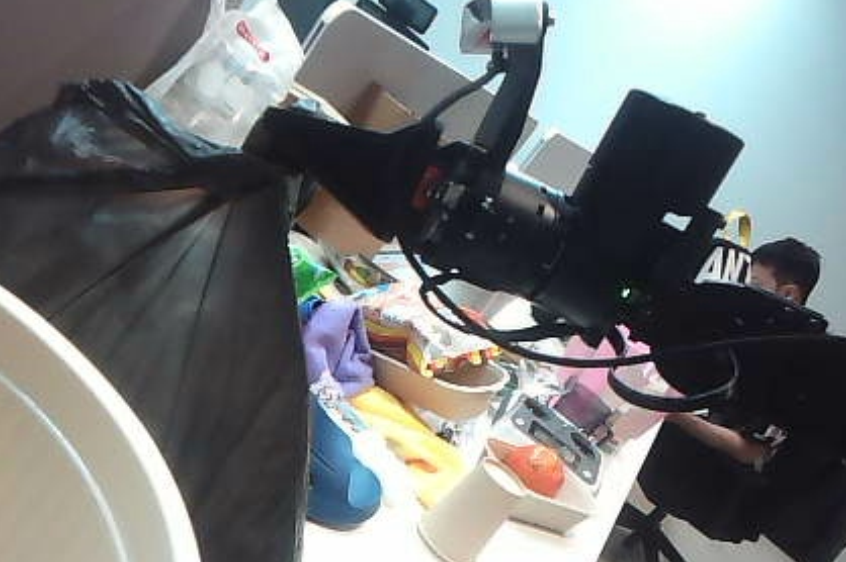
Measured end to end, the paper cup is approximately 11.1 cm.
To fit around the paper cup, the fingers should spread 5.8 cm.
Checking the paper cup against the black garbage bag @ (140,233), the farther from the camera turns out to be the paper cup.
